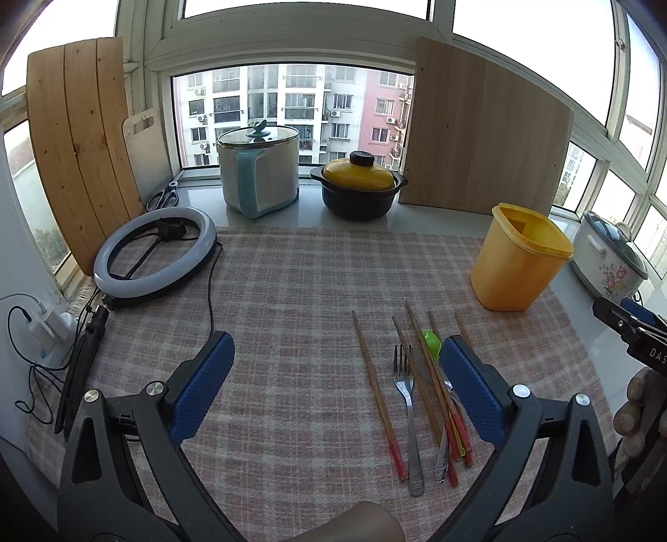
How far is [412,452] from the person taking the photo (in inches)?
7.89

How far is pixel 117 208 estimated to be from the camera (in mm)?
386

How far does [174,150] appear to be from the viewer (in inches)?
22.15

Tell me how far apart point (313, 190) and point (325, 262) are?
262 millimetres

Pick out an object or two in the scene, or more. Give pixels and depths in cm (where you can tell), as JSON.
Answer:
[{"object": "white kettle", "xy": [259, 171], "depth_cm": 41.8}, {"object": "metal fork", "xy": [409, 417], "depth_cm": 22.9}, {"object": "empty yellow tub", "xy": [519, 259], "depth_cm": 27.8}, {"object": "ring light", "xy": [154, 252]}, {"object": "leaning wooden board", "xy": [483, 138], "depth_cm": 49.5}, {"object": "green spoon", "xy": [431, 342], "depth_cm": 29.8}]

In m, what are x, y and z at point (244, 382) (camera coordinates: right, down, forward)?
(-0.099, 0.131, 0.248)

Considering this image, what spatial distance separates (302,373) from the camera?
0.874ft

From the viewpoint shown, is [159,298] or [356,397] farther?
[159,298]

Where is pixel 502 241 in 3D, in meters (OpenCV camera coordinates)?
(0.232, -0.030, 0.301)

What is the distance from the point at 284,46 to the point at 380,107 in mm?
293

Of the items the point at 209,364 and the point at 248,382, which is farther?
the point at 248,382

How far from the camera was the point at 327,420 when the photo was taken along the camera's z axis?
0.747 feet

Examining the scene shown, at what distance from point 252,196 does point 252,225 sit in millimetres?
66

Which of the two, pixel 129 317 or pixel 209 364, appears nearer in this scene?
pixel 209 364

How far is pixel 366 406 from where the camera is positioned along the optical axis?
242 millimetres

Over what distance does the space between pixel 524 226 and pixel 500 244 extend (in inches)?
4.45

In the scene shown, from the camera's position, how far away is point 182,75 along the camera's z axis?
1.418 feet

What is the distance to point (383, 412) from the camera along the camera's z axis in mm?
233
